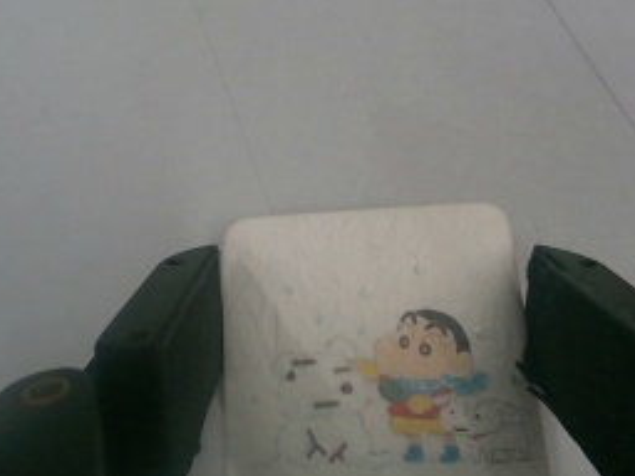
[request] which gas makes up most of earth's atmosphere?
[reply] Nitrogen makes up most of Earth's atmosphere.
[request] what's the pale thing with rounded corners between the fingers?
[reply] It's a flat, square, off-white piece that looks like a tile or coaster, with a cartoon printed on it.
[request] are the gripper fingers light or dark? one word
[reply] Dark
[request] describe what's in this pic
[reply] Two dark gripper fingers sit on either side of an off-white square printed with a cartoon boy, a small white dog and a snowman-like figure, on a pale grey surface with thin lines.
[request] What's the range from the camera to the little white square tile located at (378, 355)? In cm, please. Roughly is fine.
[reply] 9 cm
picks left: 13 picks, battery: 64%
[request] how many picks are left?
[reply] There are 13 picks left.
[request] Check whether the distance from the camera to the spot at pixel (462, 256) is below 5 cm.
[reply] No
